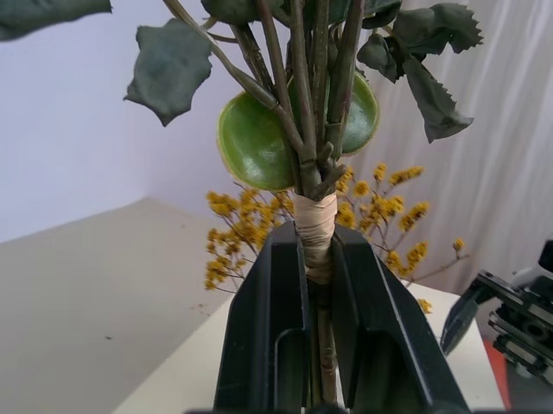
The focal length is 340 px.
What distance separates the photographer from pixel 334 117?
0.080 m

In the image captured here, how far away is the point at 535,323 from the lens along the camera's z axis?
9.33 inches

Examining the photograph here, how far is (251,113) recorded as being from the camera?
83 millimetres

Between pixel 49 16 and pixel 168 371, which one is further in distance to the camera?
pixel 168 371

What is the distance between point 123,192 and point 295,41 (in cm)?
75.4

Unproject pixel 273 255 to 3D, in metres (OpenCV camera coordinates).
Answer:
(-0.001, 0.010, 0.075)

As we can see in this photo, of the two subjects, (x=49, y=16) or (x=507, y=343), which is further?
(x=507, y=343)

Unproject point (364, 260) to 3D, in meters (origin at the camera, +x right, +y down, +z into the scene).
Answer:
(0.019, 0.012, 0.075)

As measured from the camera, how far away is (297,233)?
8.6 centimetres

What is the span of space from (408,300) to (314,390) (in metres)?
0.043

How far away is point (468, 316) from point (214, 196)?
0.670 feet

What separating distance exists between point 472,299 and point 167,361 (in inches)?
12.82

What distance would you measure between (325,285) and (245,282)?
2.5 cm

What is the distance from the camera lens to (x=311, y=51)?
0.076 metres

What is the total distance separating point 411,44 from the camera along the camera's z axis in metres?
0.103

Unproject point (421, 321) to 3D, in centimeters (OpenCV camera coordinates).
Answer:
(2.8, 2.2, 6.4)

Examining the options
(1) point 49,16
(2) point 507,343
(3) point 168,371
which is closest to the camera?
(1) point 49,16

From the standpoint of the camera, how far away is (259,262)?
7.4cm

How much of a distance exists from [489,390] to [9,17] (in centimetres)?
58.2

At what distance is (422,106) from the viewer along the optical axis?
0.109 m

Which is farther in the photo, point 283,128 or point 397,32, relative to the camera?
point 397,32

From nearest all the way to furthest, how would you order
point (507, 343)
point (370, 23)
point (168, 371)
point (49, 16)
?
point (49, 16), point (370, 23), point (507, 343), point (168, 371)

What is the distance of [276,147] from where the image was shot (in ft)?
0.276
